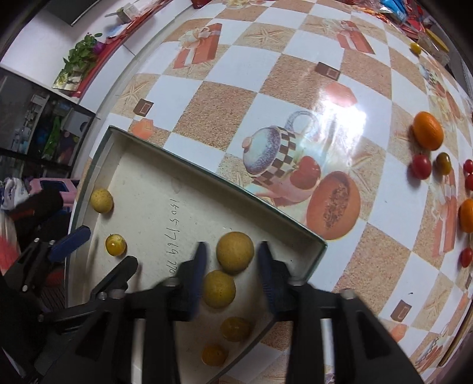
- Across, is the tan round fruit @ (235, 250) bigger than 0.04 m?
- No.
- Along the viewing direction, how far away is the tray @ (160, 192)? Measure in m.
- Around 0.152 m.
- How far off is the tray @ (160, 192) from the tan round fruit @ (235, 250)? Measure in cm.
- That's roughly 8.6 cm.
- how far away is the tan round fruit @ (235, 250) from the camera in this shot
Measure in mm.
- Roughly 110 mm from the viewpoint.
